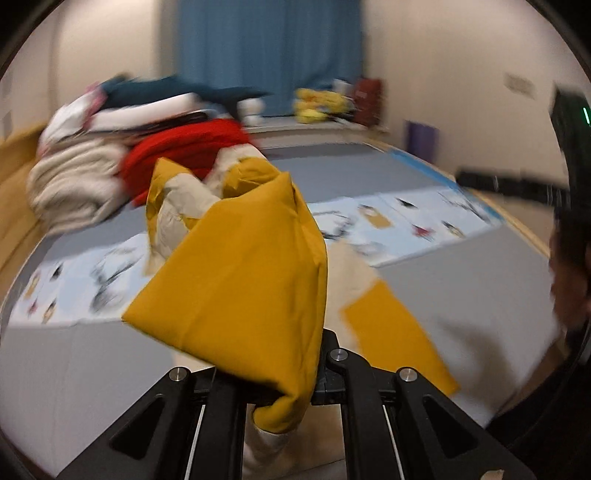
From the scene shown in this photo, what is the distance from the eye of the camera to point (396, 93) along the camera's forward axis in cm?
115.7

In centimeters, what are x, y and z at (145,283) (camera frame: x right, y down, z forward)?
(-33.3, 7.6, 42.1)

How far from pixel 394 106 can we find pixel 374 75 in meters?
0.306

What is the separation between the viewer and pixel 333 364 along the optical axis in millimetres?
77

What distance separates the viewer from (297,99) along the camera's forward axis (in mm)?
1320

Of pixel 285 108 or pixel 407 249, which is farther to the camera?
pixel 285 108

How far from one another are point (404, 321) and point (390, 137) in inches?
58.21

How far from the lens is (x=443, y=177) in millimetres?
833

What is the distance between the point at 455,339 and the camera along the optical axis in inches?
11.62

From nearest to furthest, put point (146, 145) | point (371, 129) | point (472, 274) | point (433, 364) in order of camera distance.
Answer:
1. point (433, 364)
2. point (472, 274)
3. point (146, 145)
4. point (371, 129)

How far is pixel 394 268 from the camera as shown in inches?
17.53

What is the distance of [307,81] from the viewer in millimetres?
1584

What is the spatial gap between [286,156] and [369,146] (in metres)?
0.605

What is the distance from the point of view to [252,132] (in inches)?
46.40

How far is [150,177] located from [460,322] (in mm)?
1011

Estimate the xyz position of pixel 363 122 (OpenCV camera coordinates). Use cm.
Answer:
(45.8, -85.3, 129.0)

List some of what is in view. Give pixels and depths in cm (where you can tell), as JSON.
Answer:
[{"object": "yellow sleeve", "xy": [236, 295]}, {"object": "bed", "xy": [369, 174], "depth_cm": 89.8}]

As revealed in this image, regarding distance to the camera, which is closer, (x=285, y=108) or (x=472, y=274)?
(x=472, y=274)
